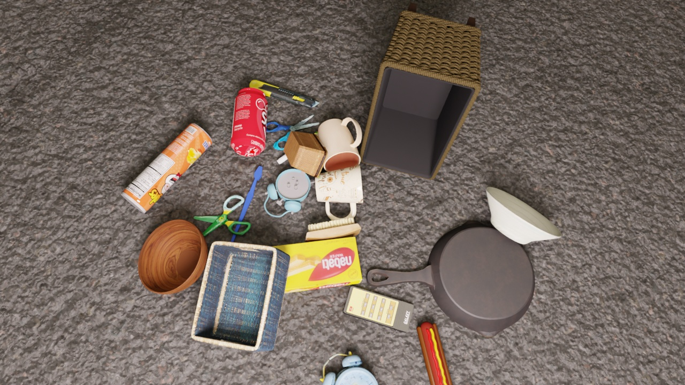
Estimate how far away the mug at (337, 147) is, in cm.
107.7
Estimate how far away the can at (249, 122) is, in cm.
109.5
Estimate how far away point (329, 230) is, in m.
1.005
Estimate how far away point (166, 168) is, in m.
1.018
